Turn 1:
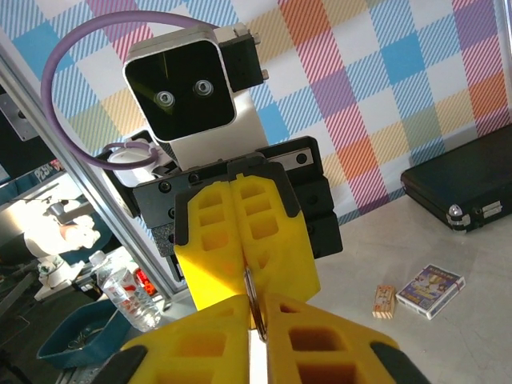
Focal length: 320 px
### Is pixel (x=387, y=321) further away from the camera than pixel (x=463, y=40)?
nope

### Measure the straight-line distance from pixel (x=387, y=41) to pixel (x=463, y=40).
~18cm

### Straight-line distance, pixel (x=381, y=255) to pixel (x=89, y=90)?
~71cm

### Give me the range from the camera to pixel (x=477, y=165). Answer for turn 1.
~63cm

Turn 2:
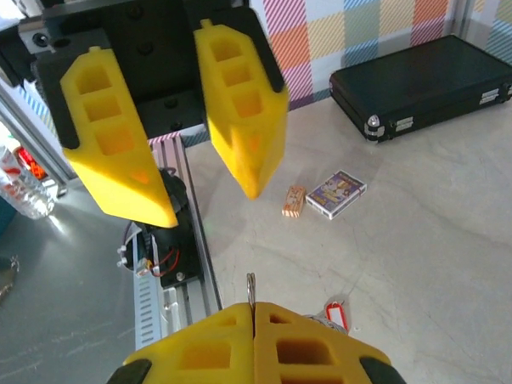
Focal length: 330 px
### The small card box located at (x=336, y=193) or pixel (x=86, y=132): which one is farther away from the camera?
the small card box located at (x=336, y=193)

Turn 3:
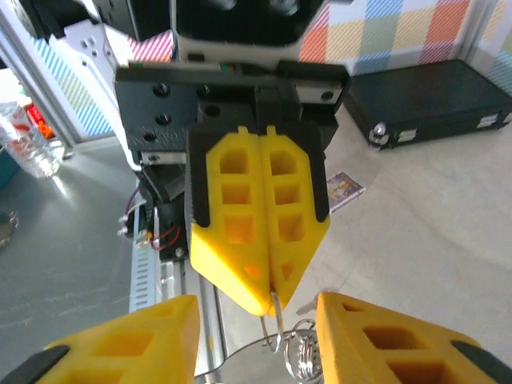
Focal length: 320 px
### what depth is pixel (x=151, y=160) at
~15cm

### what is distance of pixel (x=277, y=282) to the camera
~11cm

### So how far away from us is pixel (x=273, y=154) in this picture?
~12cm

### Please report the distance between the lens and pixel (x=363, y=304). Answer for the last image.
~8cm

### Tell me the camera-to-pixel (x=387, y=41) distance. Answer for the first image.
~70cm

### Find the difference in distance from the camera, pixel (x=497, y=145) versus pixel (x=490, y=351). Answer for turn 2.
~21cm

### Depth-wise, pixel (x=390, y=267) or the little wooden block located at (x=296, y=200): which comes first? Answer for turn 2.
pixel (x=390, y=267)

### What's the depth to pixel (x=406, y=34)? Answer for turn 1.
~69cm

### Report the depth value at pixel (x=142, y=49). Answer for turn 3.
~65cm

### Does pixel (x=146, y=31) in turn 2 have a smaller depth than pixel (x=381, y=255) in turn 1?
yep

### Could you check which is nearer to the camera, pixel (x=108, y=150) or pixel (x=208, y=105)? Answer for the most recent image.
pixel (x=208, y=105)

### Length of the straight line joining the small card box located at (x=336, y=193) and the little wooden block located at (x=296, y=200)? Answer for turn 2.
~7cm

